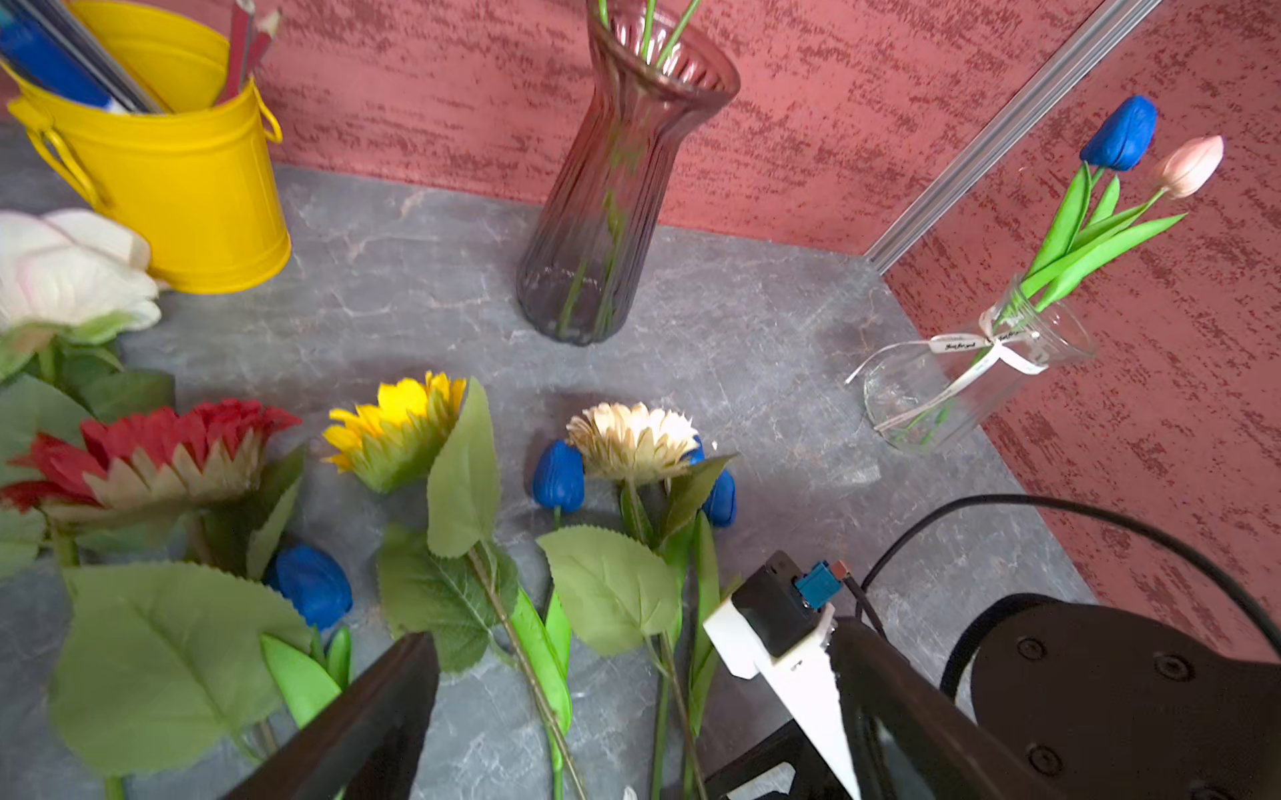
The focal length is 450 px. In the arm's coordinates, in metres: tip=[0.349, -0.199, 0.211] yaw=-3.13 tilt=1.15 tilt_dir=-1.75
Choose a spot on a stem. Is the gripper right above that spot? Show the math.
Stem: at (474, 557)
Where the gripper would land: (488, 715)
Gap right in the image: about -0.025 m
Gap up in the image: about 0.069 m
Image right, in the arm's axes = (cos(yaw), sin(yaw)) = (cos(-3.13), sin(-3.13)) = (-1.000, -0.012)
Image up, in the arm's axes = (-sin(yaw), cos(yaw)) = (0.012, -1.000)
Move = gap right * image right + gap up * image up = -0.025 * (-1.000, -0.012) + 0.069 * (0.012, -1.000) = (0.026, -0.069) m
Target = tip + move = (0.349, -0.199) + (0.026, -0.069) = (0.375, -0.268) m
Length of the move = sqrt(0.026^2 + (-0.069)^2) = 0.074 m
Lined up (within 0.02 m)? 0.074 >= 0.02, so no
